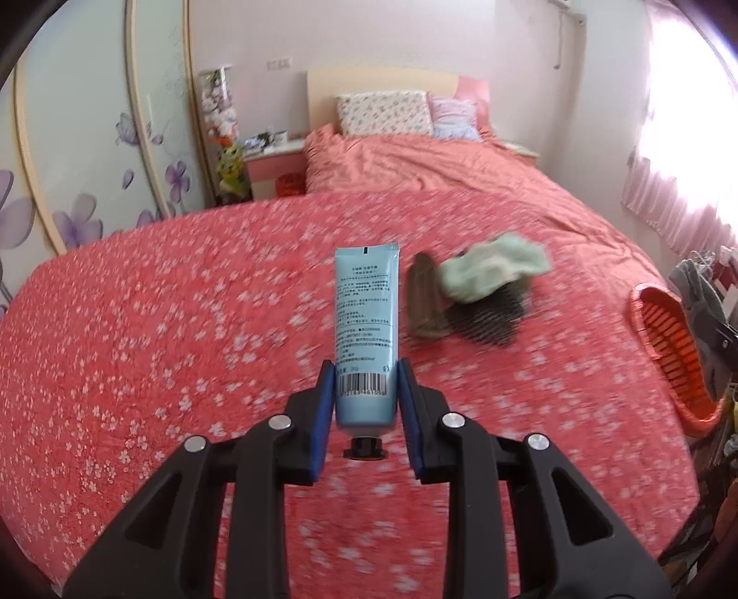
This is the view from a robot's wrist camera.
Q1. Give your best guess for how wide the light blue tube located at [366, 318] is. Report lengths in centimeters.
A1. 2.5 cm.

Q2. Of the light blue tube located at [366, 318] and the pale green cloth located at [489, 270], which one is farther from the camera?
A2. The pale green cloth.

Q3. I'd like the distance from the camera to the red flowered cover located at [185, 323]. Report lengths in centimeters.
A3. 23.6 cm.

